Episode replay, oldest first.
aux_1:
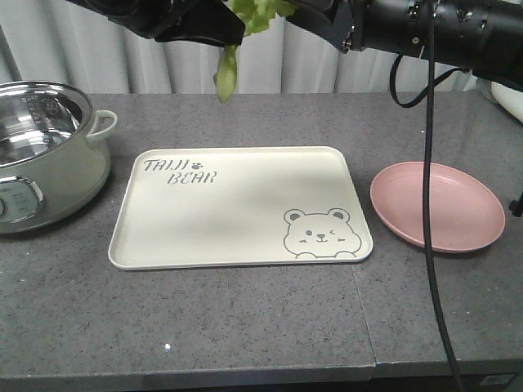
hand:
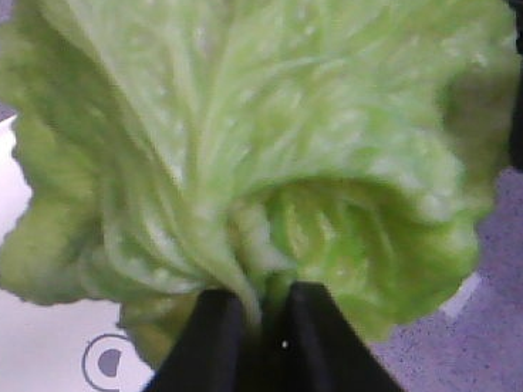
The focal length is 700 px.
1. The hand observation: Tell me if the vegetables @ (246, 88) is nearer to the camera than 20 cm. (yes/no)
Yes.
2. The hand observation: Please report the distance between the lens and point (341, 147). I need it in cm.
Approx. 10.8 cm.
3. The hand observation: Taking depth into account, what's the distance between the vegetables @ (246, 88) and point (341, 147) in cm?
Approx. 1.7 cm.
